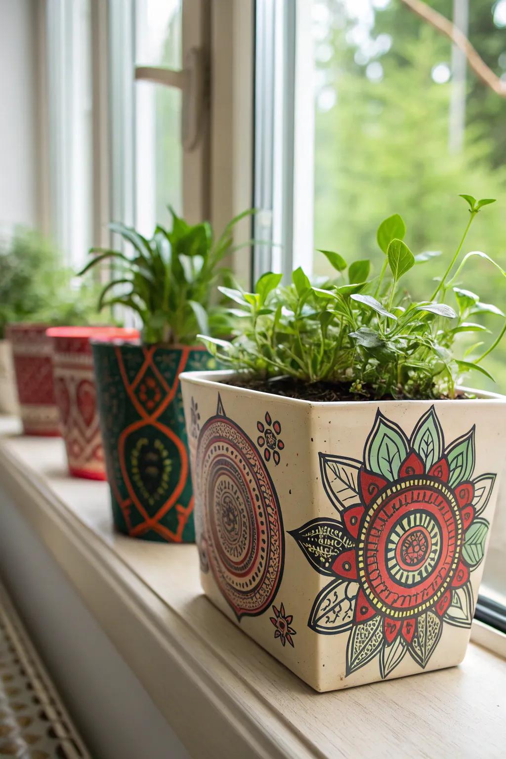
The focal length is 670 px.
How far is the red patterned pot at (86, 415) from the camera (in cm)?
88.8
